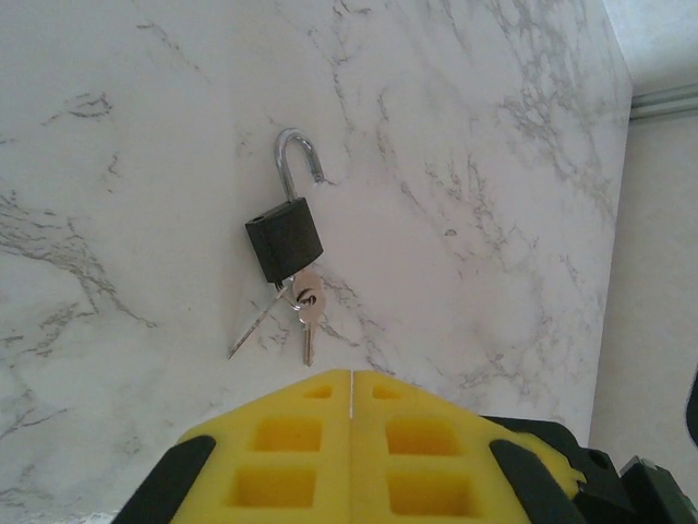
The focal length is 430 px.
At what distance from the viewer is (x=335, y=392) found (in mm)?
80

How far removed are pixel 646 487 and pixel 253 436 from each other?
113 mm

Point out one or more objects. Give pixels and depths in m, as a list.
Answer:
- bench [491,164]: 0.338 m

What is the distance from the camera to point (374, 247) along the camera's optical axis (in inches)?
9.59

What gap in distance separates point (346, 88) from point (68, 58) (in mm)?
127

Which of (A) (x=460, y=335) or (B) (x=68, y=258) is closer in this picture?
(B) (x=68, y=258)

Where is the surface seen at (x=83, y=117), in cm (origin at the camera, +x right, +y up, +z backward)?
(-8.7, 4.7, -13.9)

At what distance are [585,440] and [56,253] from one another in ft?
2.040

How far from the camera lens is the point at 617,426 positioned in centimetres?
57.7

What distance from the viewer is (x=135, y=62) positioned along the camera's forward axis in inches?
5.91

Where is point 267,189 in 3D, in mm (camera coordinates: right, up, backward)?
(-36, 32, -191)

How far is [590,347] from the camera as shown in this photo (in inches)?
21.57

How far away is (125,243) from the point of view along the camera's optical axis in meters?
0.150

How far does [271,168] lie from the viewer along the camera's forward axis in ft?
0.630

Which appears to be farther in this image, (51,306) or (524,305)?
(524,305)

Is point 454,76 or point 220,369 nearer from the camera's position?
point 220,369

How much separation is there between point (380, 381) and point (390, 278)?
6.76 inches

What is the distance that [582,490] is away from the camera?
110 millimetres
